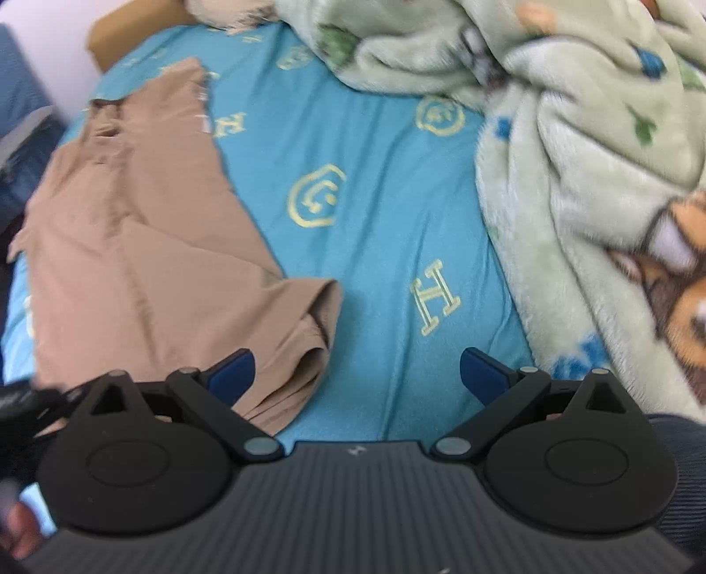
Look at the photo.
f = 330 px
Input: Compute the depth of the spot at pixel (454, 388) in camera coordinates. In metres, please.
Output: 0.221 metres
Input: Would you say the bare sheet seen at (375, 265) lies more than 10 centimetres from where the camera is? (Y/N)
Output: Y
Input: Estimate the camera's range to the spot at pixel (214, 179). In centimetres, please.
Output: 31.5 centimetres
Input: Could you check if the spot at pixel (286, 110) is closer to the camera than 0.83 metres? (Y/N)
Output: Y
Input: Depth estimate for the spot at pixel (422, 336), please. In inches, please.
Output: 9.7 inches
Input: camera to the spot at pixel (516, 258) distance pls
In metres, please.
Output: 0.226 metres
